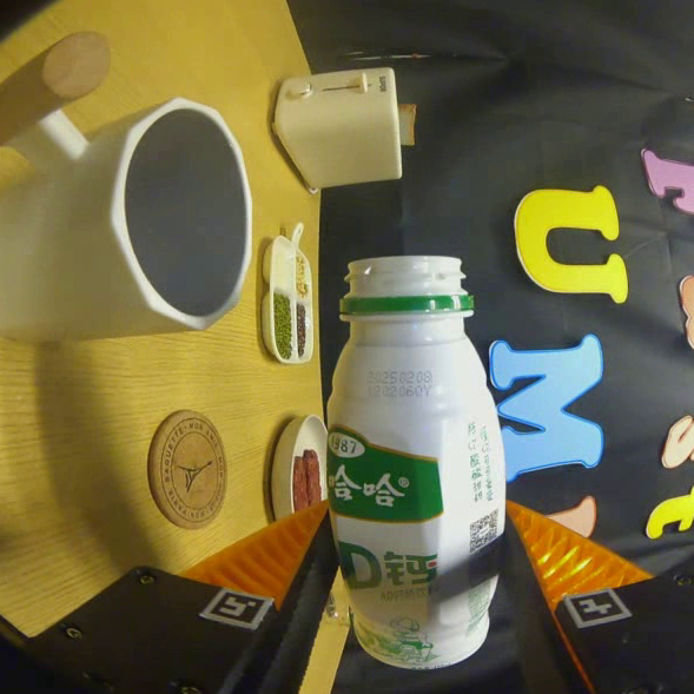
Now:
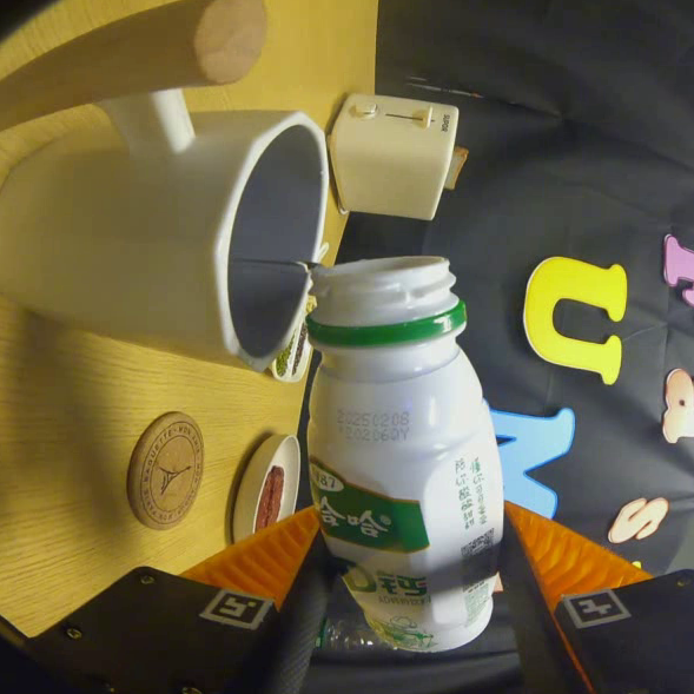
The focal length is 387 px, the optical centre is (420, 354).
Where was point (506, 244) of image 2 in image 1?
[483, 187]
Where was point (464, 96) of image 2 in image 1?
[406, 58]
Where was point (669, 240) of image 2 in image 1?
[647, 155]
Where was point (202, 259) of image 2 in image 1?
[107, 239]
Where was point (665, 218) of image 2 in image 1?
[636, 135]
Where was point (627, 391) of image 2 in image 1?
[642, 307]
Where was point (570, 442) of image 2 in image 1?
[601, 368]
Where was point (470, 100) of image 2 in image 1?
[413, 61]
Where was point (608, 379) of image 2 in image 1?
[619, 299]
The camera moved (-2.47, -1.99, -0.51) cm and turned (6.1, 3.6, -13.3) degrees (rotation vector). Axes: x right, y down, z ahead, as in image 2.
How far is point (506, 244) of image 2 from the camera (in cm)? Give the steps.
In image 1: (483, 187)
Lens distortion: too large to triangulate
Depth by eye ≈ 100.5 cm
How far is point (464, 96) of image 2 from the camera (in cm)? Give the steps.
In image 1: (406, 58)
Lens distortion: too large to triangulate
Depth by eye ≈ 102.5 cm
